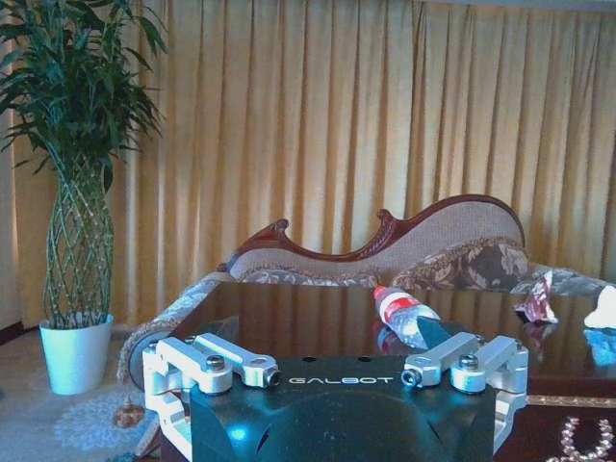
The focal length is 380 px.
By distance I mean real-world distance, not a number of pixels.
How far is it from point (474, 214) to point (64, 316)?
2243 millimetres

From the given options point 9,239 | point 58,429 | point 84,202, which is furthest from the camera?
point 9,239

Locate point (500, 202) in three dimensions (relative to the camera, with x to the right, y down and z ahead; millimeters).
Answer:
(1058, -181, 2103)

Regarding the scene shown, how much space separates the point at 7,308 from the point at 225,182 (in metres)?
1.653

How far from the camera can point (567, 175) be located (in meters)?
2.674

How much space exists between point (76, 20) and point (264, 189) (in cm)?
134.8

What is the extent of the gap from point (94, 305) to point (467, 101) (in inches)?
104.53

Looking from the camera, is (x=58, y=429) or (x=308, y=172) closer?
(x=58, y=429)

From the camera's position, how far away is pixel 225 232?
2597 mm

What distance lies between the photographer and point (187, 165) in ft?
8.333

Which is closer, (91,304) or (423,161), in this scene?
(91,304)

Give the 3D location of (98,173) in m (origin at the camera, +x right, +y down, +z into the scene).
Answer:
(-1.086, -0.316, 1.938)

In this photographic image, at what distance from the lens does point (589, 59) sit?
2613 mm

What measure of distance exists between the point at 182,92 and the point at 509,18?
89.32 inches

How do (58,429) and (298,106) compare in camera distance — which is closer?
(58,429)

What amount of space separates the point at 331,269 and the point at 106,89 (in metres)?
1.418

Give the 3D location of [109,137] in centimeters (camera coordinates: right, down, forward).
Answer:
(-100.3, -49.0, 188.4)

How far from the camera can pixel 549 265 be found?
2594mm

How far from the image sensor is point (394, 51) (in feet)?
8.285

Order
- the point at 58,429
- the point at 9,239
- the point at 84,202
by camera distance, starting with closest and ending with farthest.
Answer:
the point at 58,429
the point at 84,202
the point at 9,239

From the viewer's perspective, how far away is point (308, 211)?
2603 millimetres

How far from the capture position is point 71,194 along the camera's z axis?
184.5cm

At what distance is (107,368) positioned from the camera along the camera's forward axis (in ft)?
7.022
